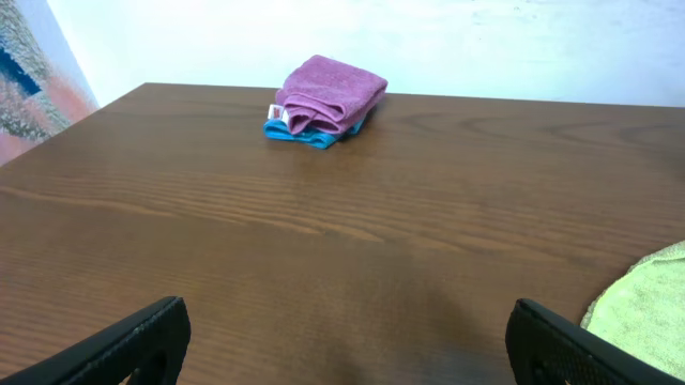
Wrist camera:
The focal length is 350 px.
Query: how far left-right is the cloth seen at (648, 310) relative to the hand
Result: To line the gripper up with the cloth seen at (648, 310), it needs to move 22.9 cm right.
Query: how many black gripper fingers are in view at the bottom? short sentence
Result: There are two black gripper fingers in view.
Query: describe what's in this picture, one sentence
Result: A brown wood-grain tabletop has a folded purple cloth on a blue one near the far edge and part of a light green cloth at the right.
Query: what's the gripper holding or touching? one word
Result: Nothing
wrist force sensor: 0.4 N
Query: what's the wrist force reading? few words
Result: 0.4 N
